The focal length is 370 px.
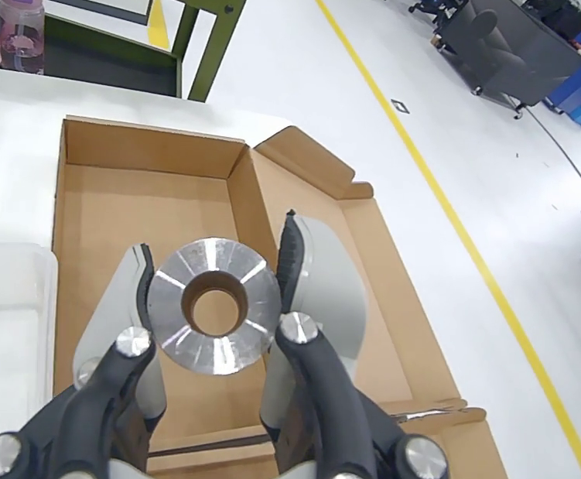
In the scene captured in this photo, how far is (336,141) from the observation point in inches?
72.96

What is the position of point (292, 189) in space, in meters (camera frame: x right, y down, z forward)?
(-0.001, -0.065, 0.495)

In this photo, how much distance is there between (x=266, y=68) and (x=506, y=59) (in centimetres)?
220.3

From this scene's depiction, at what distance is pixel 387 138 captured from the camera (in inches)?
83.56

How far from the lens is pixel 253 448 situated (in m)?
0.28

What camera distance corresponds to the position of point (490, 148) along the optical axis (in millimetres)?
2795

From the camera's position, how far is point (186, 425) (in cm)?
32.2

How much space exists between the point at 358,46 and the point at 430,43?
4.308ft

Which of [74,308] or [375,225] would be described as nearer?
[74,308]

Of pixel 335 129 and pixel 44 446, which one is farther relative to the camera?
pixel 335 129

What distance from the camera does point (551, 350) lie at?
177.7 centimetres

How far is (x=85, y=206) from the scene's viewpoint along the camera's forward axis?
38.5 centimetres

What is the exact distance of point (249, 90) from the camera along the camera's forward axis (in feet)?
5.76

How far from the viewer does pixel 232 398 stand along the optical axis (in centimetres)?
35.5

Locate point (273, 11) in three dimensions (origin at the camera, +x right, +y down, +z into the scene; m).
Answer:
(-0.114, -1.483, 2.401)

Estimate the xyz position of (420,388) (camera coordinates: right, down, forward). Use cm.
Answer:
(16.1, 18.7, 48.3)

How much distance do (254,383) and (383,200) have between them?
4.897 ft

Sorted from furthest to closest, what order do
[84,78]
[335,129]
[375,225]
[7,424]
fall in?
[335,129] → [84,78] → [375,225] → [7,424]

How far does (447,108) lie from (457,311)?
1817mm

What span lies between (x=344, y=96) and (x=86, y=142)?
6.524 feet

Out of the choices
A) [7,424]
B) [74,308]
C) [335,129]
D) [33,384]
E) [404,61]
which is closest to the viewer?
[7,424]

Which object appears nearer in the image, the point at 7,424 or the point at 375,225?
the point at 7,424

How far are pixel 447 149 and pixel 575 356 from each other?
1.29m
